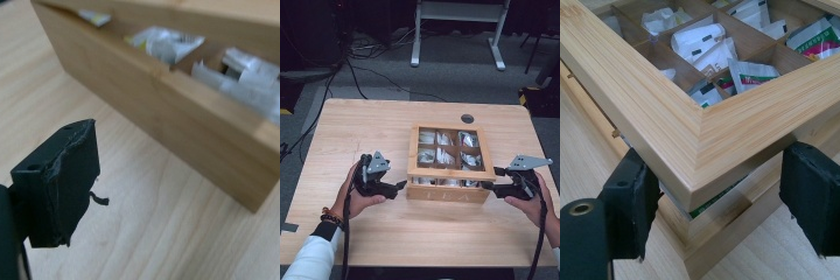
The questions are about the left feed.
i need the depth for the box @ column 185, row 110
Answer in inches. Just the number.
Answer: 5.6
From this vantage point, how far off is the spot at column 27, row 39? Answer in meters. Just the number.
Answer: 0.324
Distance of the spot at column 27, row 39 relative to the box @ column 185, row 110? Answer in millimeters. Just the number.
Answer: 263
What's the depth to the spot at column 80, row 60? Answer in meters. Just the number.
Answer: 0.220
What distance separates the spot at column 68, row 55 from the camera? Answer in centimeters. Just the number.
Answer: 23.7
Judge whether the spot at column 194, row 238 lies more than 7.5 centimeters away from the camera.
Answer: Yes
